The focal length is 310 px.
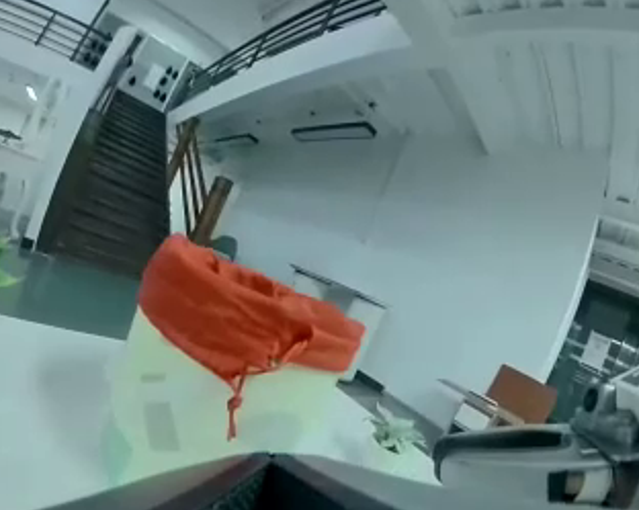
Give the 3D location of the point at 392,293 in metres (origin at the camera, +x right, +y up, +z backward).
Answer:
(0.654, -0.339, -2.760)

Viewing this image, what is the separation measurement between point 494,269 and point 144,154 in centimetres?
420.8

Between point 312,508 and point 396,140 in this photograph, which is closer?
point 312,508

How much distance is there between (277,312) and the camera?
165mm

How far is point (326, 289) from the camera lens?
2859mm

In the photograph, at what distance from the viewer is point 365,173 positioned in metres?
3.32

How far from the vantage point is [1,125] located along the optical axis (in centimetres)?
282.4

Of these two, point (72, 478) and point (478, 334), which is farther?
point (478, 334)

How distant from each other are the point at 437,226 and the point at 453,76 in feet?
4.00

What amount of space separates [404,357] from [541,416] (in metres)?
1.14

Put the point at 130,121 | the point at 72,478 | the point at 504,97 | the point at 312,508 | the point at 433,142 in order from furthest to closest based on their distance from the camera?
the point at 130,121, the point at 433,142, the point at 504,97, the point at 72,478, the point at 312,508

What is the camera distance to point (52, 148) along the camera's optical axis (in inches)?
73.96

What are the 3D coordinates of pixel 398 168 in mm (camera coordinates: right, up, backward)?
(795, 866, -3119)

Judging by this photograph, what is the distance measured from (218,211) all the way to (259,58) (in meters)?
2.18

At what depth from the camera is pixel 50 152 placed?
1873 millimetres

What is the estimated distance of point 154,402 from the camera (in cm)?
15.9

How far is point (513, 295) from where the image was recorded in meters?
2.21

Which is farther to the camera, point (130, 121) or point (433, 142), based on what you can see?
point (130, 121)

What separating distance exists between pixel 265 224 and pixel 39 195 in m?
2.59

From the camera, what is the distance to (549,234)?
2182 millimetres

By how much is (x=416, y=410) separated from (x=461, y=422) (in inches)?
25.95

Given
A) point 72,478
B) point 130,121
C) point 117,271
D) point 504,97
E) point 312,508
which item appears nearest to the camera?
point 312,508

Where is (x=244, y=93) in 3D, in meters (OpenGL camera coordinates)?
(-0.759, 1.787, -3.174)
